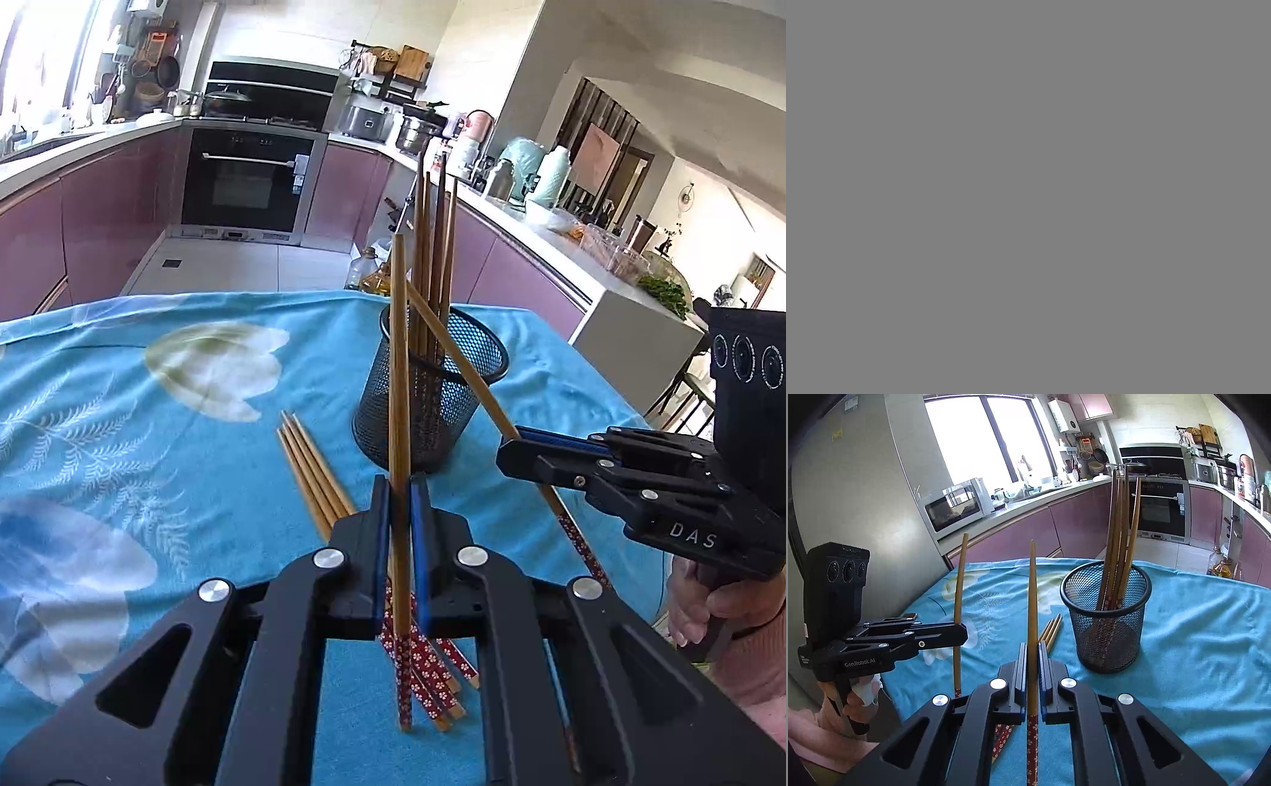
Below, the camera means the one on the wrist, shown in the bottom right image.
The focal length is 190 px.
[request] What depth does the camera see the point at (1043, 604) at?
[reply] 330mm
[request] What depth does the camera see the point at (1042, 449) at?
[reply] 1757mm
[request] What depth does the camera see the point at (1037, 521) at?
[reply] 1051mm
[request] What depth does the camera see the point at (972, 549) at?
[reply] 807mm
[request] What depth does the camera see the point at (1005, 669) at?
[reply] 95mm
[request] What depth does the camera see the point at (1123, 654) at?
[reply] 172mm
